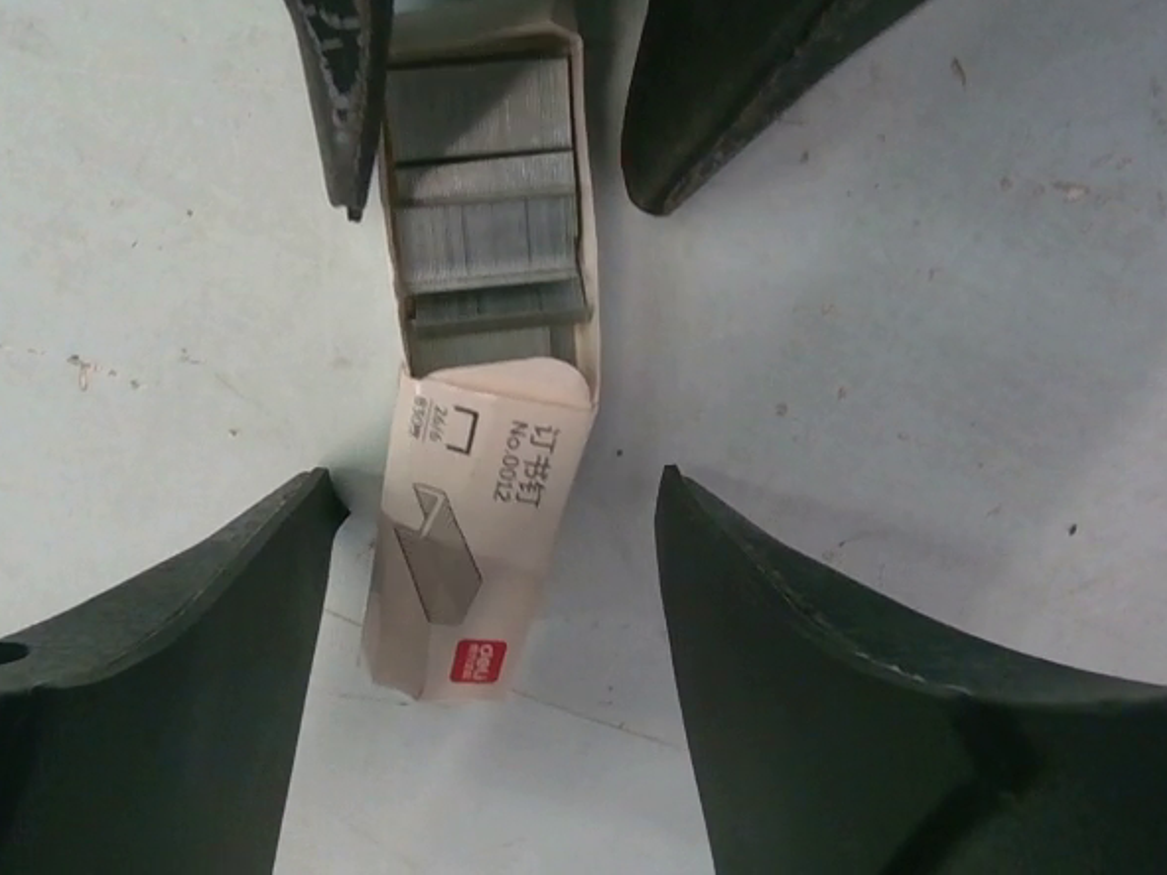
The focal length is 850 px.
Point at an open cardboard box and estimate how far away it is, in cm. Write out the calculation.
Position in the image: (464, 521)
Edges: (402, 340), (601, 348)
Size in pixels = sqrt((601 - 402)^2 + (348 - 340)^2) = 199 px
Real size: about 3.0 cm
Depth = focal length * real size / size in pixels = 850 * 3.0 / 199 = 12.8 cm
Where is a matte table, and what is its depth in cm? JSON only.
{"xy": [12, 286], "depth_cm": 13.6}
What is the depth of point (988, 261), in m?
0.140
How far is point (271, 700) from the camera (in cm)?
11.3
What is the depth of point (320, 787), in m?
0.182
